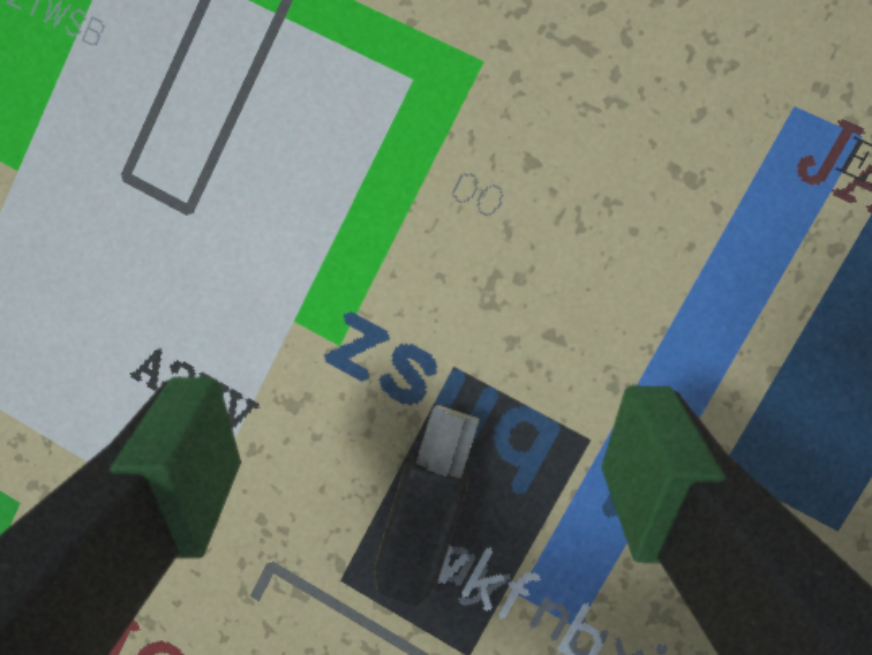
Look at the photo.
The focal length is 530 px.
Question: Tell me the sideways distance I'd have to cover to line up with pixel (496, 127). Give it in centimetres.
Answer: It comes to 1.9 centimetres right.

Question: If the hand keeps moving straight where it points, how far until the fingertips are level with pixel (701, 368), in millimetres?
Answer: Approximately 29 millimetres.

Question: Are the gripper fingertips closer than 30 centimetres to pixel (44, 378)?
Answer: Yes.

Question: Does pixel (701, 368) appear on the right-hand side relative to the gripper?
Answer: Yes.

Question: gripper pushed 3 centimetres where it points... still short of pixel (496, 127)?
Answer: Yes.

